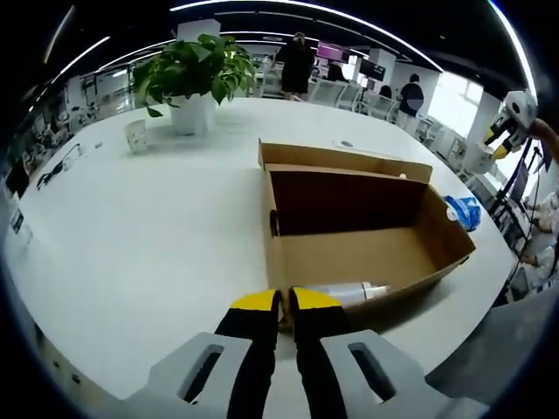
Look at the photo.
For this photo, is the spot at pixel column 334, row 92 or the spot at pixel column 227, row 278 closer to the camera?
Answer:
It looks like the spot at pixel column 227, row 278 is nearer.
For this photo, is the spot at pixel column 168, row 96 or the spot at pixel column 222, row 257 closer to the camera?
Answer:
It looks like the spot at pixel column 222, row 257 is nearer.
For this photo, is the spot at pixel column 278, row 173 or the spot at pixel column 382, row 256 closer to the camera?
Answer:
It looks like the spot at pixel column 278, row 173 is nearer.
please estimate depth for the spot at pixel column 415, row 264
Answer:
Close to 23.5 cm.
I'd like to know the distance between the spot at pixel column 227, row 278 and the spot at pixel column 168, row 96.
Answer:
About 45.0 cm apart.
